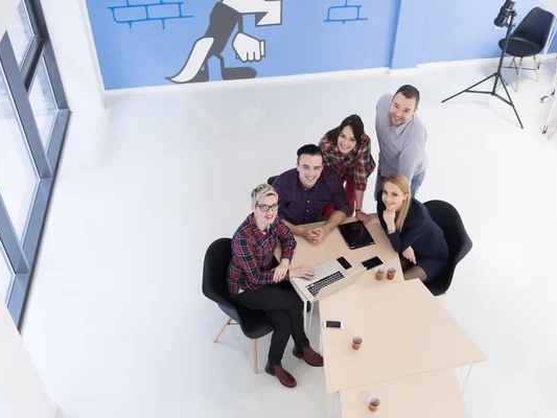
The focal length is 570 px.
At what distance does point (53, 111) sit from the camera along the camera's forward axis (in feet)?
22.6

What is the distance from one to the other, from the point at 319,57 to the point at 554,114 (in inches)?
118

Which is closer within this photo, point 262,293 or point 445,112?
point 262,293

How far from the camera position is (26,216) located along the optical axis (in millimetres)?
5434

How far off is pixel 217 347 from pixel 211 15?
424 cm

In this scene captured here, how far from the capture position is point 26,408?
341 centimetres

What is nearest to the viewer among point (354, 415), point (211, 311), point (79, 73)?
point (354, 415)

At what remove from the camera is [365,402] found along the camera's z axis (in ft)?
10.5

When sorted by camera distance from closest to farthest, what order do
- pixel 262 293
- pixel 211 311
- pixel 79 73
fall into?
1. pixel 262 293
2. pixel 211 311
3. pixel 79 73

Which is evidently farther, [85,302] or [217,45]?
[217,45]

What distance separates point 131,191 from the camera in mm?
5872

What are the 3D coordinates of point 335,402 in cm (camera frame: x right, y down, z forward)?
(41, 137, 404)

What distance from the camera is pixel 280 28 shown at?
7168mm

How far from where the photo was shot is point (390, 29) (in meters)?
7.44

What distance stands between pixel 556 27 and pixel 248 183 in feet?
15.6

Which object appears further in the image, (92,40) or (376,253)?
(92,40)

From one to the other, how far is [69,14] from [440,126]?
4417 mm

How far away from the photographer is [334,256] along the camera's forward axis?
13.2 feet

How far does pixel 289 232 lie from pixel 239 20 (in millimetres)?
3844

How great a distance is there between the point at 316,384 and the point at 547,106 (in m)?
4.99

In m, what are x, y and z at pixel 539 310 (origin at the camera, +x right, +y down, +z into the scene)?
(2.14, 0.84, 4.69)

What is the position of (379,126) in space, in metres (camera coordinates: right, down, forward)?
(0.80, -0.65, 4.53)

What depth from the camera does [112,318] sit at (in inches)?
182
